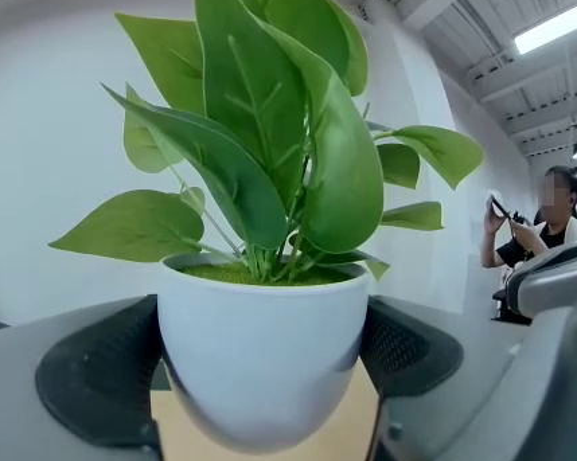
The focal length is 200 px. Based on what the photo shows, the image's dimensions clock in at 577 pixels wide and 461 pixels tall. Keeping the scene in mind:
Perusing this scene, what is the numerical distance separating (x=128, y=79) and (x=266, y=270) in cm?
109.7

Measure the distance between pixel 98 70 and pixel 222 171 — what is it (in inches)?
46.57

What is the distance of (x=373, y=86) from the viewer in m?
1.158

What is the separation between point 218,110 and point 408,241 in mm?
1266

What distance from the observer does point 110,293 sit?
0.610 metres

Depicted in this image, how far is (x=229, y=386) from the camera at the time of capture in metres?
0.056

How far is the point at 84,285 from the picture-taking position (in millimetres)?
562

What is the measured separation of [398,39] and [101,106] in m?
1.881

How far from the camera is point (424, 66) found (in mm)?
1109

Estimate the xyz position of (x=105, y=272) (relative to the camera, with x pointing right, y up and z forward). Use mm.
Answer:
(-696, -186, 602)

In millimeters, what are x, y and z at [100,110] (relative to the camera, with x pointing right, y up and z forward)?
(-791, 496, 548)

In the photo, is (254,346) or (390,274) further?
(390,274)

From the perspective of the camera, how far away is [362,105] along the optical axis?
3.628ft

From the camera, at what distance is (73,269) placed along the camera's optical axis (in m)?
0.542

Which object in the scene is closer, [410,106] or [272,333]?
[272,333]

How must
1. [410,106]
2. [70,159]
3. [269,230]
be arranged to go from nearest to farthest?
[269,230] < [70,159] < [410,106]

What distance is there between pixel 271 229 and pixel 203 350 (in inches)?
1.80

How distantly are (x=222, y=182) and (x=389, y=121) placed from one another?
1466mm

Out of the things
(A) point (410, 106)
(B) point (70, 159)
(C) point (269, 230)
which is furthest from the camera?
(A) point (410, 106)

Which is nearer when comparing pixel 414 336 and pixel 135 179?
pixel 414 336

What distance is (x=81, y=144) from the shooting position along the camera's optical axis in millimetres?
529

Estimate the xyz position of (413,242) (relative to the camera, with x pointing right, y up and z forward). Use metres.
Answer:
(0.698, -0.079, 1.077)

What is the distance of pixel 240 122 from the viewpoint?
61mm
